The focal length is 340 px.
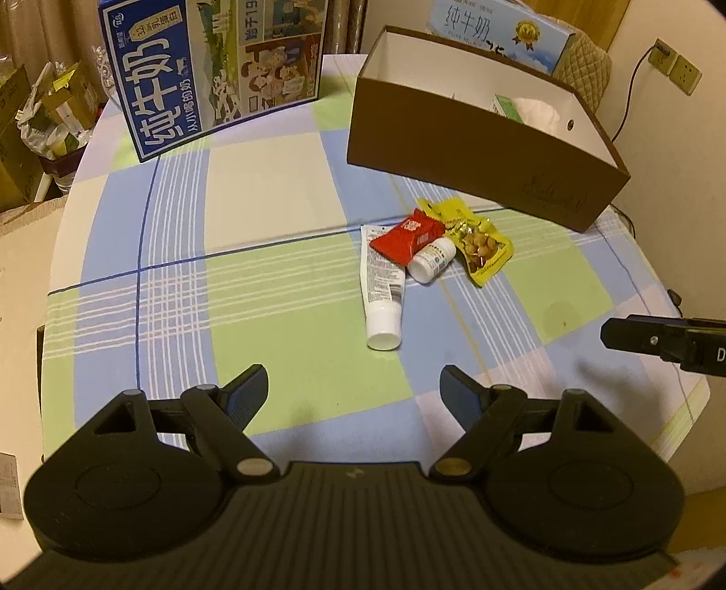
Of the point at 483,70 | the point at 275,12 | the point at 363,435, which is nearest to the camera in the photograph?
the point at 363,435

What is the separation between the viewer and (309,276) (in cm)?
30.8

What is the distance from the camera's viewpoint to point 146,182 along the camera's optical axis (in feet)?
1.12

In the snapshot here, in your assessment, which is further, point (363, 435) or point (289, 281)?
point (289, 281)

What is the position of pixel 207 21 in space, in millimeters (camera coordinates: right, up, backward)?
(-162, 294, -258)

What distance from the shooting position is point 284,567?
3.5 centimetres

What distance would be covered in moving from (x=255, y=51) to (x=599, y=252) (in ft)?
1.73

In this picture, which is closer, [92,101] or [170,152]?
[170,152]

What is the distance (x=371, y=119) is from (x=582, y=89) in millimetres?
821

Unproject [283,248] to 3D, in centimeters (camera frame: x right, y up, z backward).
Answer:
(-6.8, 3.8, -32.1)

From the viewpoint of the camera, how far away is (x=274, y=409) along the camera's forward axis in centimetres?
24.2

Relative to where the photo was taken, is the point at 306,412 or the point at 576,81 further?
the point at 576,81

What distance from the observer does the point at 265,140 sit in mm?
399

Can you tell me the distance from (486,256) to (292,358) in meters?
0.22

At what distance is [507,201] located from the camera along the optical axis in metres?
0.38

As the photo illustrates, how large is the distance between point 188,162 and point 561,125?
59.1 centimetres

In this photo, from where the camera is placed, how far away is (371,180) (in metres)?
0.38

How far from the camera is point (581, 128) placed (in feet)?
1.33

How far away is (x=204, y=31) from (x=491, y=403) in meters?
0.42

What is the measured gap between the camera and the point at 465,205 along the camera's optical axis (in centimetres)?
37.8

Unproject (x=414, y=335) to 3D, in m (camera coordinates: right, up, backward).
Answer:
(0.052, -0.041, -0.289)

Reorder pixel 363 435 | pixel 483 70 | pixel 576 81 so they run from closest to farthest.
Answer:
pixel 363 435 < pixel 483 70 < pixel 576 81

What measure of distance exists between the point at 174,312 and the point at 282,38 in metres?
0.35
